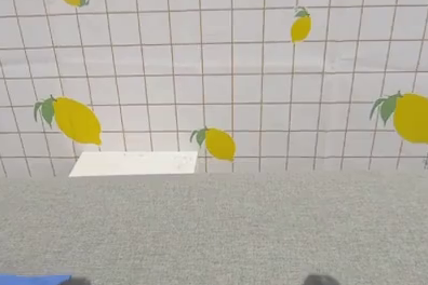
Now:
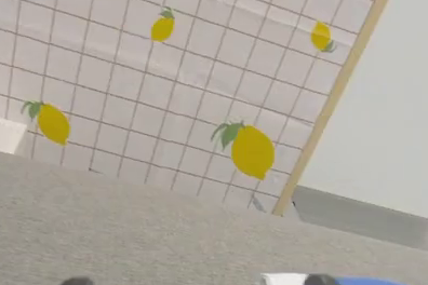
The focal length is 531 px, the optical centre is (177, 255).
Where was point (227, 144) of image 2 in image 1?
[388, 117]
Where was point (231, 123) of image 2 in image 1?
[388, 96]
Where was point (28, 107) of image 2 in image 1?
[195, 135]
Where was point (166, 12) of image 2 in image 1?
[301, 12]
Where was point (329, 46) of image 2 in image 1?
out of view
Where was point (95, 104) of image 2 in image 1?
[253, 116]
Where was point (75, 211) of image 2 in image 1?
[272, 203]
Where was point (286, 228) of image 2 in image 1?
out of view
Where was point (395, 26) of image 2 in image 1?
out of view
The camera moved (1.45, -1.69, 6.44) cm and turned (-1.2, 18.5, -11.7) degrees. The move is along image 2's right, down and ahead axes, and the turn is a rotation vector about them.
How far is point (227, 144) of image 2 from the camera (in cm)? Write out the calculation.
Match in image 1: (388, 117)
Lens distortion: small
With the camera's turn undone = (388, 117) rotated by (1.2, -18.5, 11.7) degrees = (230, 142)
Parallax in x = 230 − 227 = 3 px, too small to triangulate
Estimated depth ≈ 89.2 cm
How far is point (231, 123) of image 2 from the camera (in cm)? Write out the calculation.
Match in image 1: (388, 96)
Lens distortion: small
With the camera's turn undone = (388, 96) rotated by (1.2, -18.5, 11.7) degrees = (234, 123)
Parallax in x = 234 − 231 = 3 px, too small to triangulate
Estimated depth ≈ 87.0 cm
